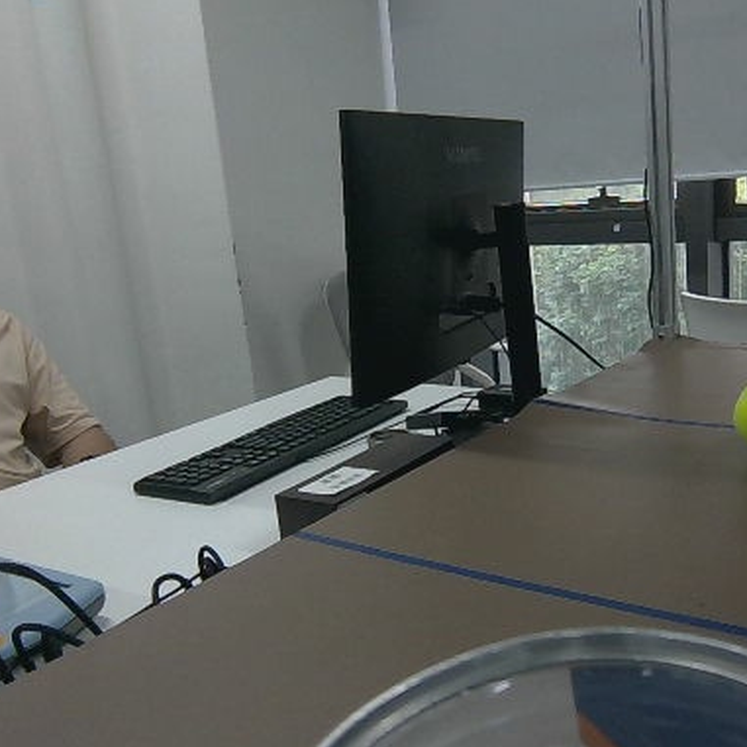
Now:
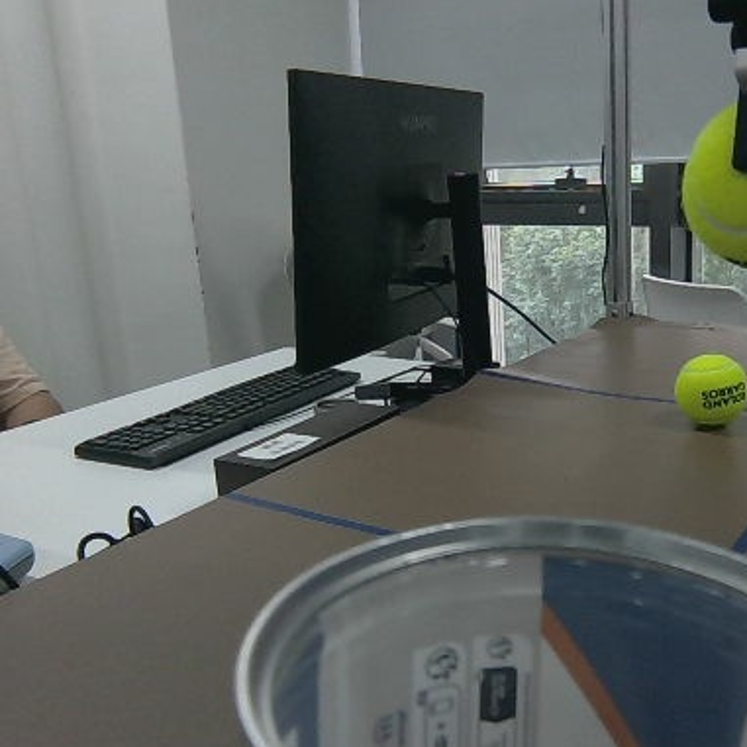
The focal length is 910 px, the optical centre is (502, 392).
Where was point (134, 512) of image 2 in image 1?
[203, 552]
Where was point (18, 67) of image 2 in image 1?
[62, 108]
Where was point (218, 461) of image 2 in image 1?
[279, 497]
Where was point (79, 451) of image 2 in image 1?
[138, 488]
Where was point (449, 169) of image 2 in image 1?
[495, 199]
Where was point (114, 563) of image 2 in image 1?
[189, 609]
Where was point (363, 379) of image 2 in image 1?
[411, 407]
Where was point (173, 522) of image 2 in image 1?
[244, 564]
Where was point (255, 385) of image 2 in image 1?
[306, 416]
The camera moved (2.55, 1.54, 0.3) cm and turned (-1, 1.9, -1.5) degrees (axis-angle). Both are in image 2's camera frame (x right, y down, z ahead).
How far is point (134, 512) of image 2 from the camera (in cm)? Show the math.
Same point in image 1: (203, 552)
Lens distortion: small
Corrected for the turn = (203, 552) rotated by (1, -1.9, 1.5) degrees = (166, 529)
Disparity in x = 166 - 134 = 32 px
Pixels from centre = 166 - 502 = -336 px
Depth = (focal length · move right - pixels from centre · move ahead) / disparity = (910 · 2.55 - (-336) · 0.3) / 32 = (2320.5 - (-100.8)) / 32 = 2421.3 / 32 = 75.7 cm
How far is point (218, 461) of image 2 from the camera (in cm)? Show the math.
Same point in image 1: (279, 497)
Lens distortion: small
Corrected for the turn = (279, 497) rotated by (1, -1.9, 1.5) degrees = (245, 475)
Disparity in x = 245 - 218 = 27 px
Pixels from centre = 245 - 502 = -257 px
Depth = (focal length · move right - pixels from centre · move ahead) / disparity = (910 · 2.55 - (-257) · 0.3) / 27 = (2320.5 - (-77.1)) / 27 = 2397.6 / 27 = 88.8 cm
